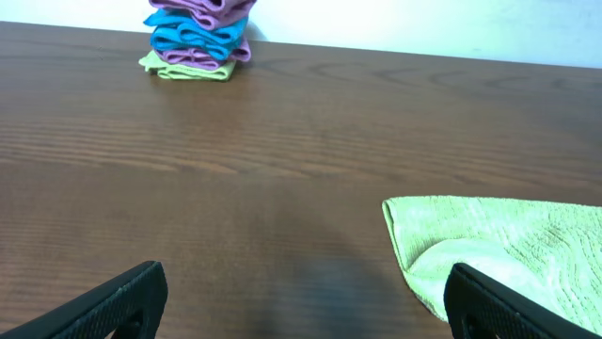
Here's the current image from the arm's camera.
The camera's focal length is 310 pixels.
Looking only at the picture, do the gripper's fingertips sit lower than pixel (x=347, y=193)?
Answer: Yes.
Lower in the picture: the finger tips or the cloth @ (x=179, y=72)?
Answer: The finger tips are lower in the picture.
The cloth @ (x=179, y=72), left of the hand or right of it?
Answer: Left for the cloth @ (x=179, y=72).
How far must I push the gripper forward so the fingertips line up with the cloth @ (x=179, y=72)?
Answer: 38.3 centimetres forward.
